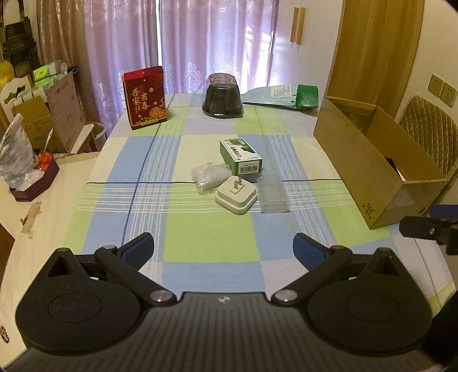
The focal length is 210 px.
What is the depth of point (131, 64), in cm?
127.5
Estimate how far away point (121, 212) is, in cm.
35.2
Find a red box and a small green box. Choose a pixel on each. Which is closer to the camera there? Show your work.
Red box: pixel (143, 85), depth ≈ 47.1 cm
Small green box: pixel (242, 159), depth ≈ 39.3 cm
Comparison: 39.3 < 47.1
Answer: small green box
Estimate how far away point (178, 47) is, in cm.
126.7
